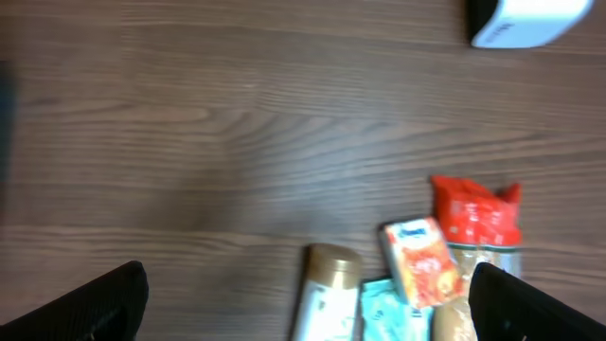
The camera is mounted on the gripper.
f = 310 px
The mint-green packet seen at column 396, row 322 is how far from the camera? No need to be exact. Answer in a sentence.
Along the camera's viewing axis, the mint-green packet seen at column 396, row 322 is 287 mm out.
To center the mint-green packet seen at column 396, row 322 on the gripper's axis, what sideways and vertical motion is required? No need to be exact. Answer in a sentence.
The planar move that aligns the end effector with the mint-green packet seen at column 396, row 322 is 87 mm right and 181 mm down.
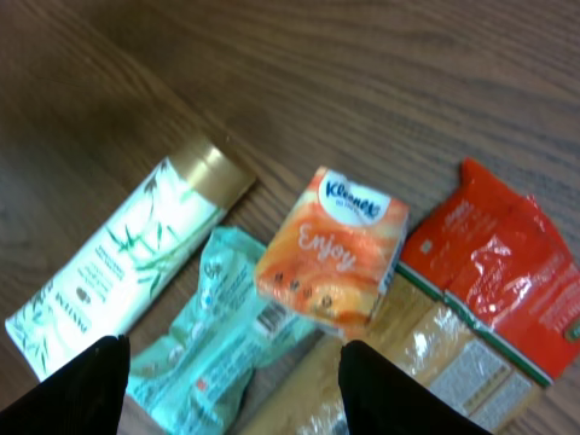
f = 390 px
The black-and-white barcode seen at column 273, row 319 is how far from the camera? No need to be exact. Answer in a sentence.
Along the camera's viewing axis, the black-and-white barcode seen at column 273, row 319 is 210 mm out.
